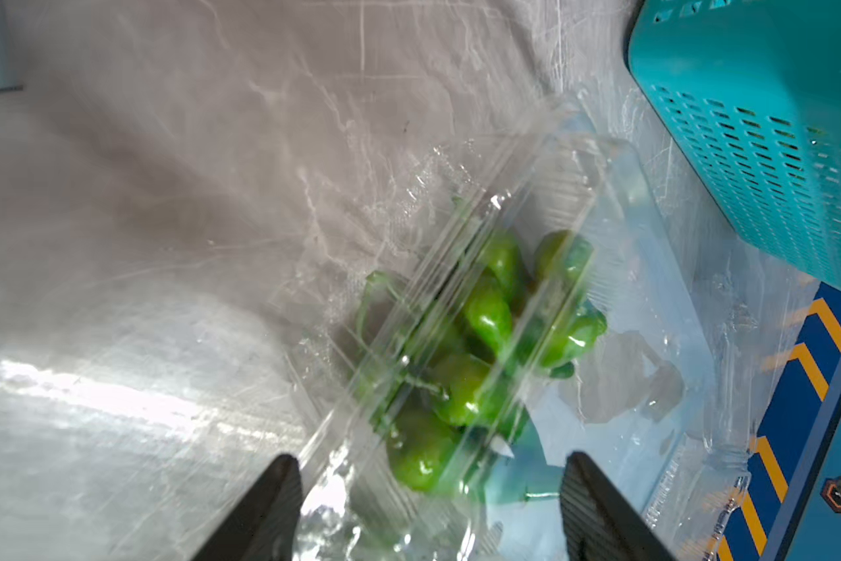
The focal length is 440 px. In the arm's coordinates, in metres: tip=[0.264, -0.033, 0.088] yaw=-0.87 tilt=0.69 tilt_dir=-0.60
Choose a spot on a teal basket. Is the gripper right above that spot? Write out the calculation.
Teal basket: at (811, 39)
Where the gripper would land: (301, 331)
Offset right in the image ≈ 0.146 m
Offset up in the image ≈ 0.088 m
Image right, in the arm's axes = (cos(yaw), sin(yaw)) = (cos(-0.87), sin(-0.87)) = (0.645, -0.764)
Image up, in the arm's axes = (-sin(yaw), cos(yaw)) = (0.764, 0.645)
Move = offset right × image right + offset up × image up = 0.146 × (0.645, -0.764) + 0.088 × (0.764, 0.645) = (0.161, -0.055) m
Goal = tip + move = (0.264, -0.033) + (0.161, -0.055) = (0.425, -0.088) m
Distance to move = √(0.161² + (-0.055)²) = 0.170 m
Lined up (within 0.02 m)? 0.170 ≥ 0.02, so no
